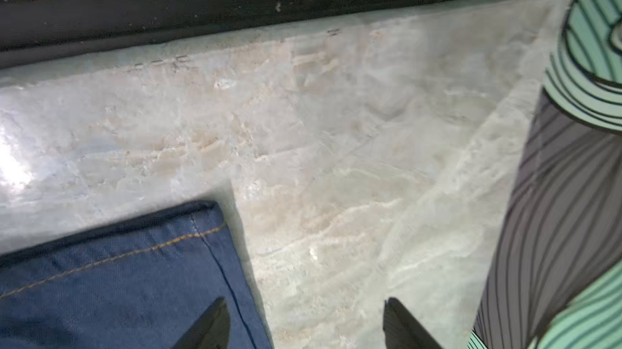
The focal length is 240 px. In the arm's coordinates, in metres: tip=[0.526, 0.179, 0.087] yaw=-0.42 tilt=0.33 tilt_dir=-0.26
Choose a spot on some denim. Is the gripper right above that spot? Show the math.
Denim: at (81, 307)
Spot straight below the gripper: (266, 206)
Error right in the image: about -0.111 m
Error up in the image: about -0.042 m
Image right, in the arm's axes = (cos(yaw), sin(yaw)) = (cos(-0.42), sin(-0.42)) = (0.913, -0.408)
Image up, in the arm's axes = (-sin(yaw), cos(yaw)) = (0.408, 0.913)
Move = error right * image right + error up * image up = -0.111 * (0.913, -0.408) + (-0.042) * (0.408, 0.913) = (-0.118, 0.007) m
New position = tip + move = (0.526, 0.179) + (-0.118, 0.007) = (0.408, 0.186) m
Length of the move = sqrt((-0.118)^2 + 0.007^2) = 0.118 m
Lined up (within 0.02 m)? 0.118 >= 0.02, so no
